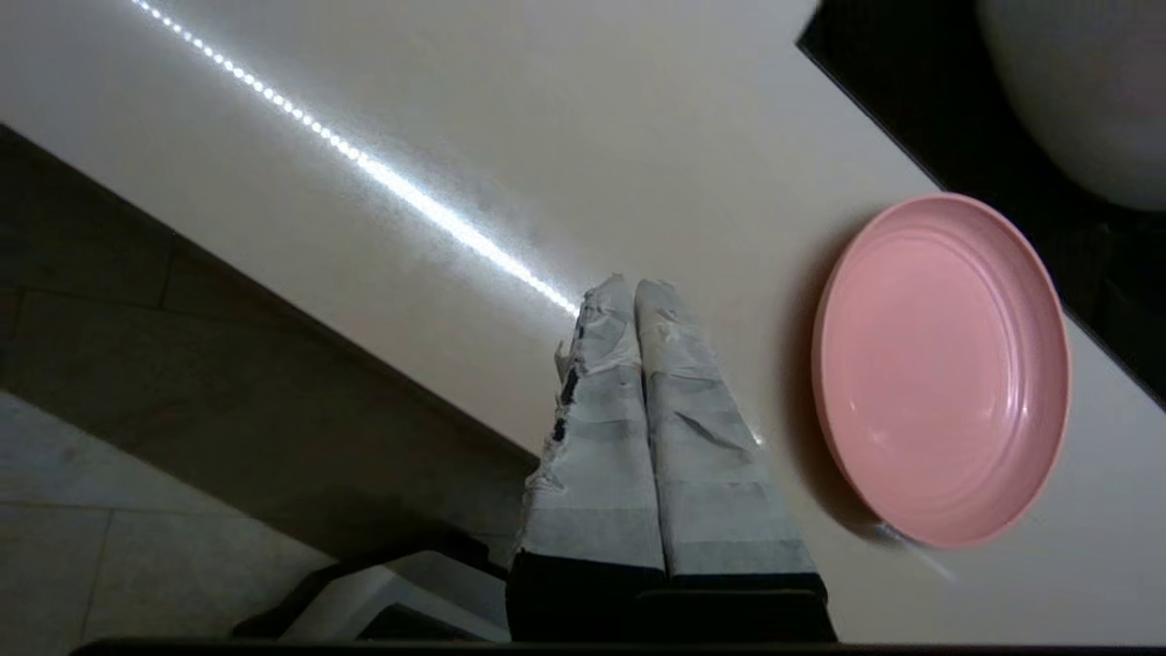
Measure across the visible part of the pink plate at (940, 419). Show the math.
Actual size: about 20.2 cm
Edge pixels: (940, 193), (940, 546)
Apparent size = 546 - 193 = 353 px
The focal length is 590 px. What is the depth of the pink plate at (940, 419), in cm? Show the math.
Depth = focal length * actual size / apparent size = 590 * 20.2 / 353 = 33.8 cm
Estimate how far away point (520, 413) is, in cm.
26.7
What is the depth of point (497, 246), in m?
0.269
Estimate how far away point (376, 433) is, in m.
1.093
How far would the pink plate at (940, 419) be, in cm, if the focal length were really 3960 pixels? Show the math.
Depth = focal length * actual size / apparent size = 3960 * 20.2 / 353 = 226.6 cm
